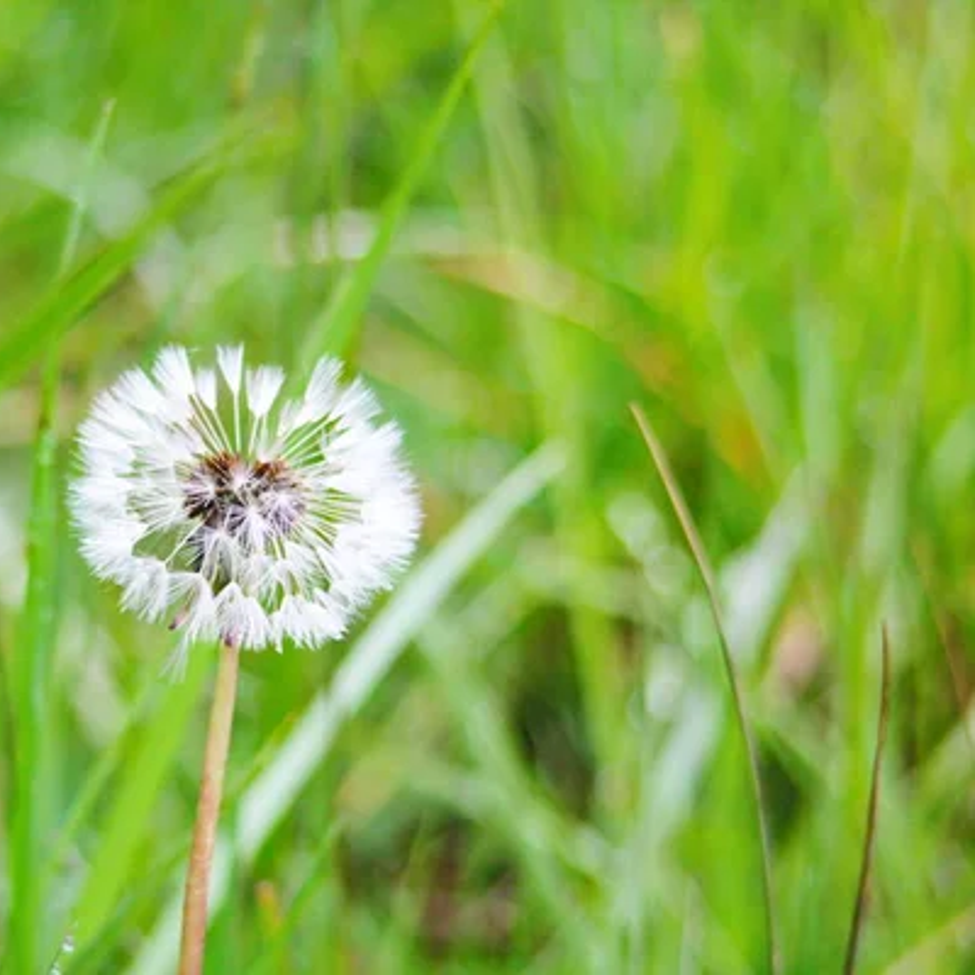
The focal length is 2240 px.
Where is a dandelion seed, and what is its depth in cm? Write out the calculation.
Position in the image: (242, 500)
Edges: (81, 464), (415, 537)
Apparent size = √((415 - 81)² + (537 - 464)²) = 342 px
Real size ≈ 4.0 cm
Distance from the camera = focal length · real size / apparent size = 2240 · 4.0 / 342 = 26.2 cm
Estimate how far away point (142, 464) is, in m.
0.266
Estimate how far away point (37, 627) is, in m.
0.275
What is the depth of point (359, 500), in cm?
26.7
